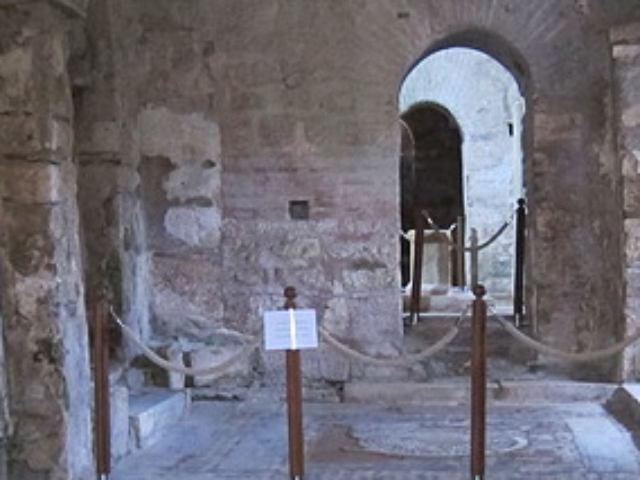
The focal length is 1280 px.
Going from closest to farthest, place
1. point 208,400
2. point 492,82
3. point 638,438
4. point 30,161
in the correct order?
point 30,161 < point 638,438 < point 208,400 < point 492,82

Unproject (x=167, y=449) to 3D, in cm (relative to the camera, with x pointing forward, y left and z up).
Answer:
(813, 98, -135)

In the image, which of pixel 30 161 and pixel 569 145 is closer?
pixel 30 161

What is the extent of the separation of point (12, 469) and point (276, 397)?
12.4 ft

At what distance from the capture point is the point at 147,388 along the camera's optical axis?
967 cm

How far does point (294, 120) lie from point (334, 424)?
306cm

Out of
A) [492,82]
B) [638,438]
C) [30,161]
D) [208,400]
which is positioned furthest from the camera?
[492,82]

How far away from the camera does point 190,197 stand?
10.9m

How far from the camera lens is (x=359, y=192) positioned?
10.9m

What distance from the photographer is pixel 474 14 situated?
35.1 ft

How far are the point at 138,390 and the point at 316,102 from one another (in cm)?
295

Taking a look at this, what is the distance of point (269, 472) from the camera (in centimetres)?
721

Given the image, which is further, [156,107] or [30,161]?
[156,107]

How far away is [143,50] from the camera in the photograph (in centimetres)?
1089

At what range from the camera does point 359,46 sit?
35.4 ft

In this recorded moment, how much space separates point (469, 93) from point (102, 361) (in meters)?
13.6

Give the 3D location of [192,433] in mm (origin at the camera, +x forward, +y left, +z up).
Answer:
(8711, 874, -1335)

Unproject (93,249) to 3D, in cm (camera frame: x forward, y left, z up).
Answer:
(936, 165, -7)

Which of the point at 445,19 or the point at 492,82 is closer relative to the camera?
the point at 445,19

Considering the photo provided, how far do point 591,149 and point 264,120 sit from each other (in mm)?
2734

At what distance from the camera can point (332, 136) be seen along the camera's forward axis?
10.9 metres

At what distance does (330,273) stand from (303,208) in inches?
23.8

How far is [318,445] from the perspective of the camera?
8.03 meters
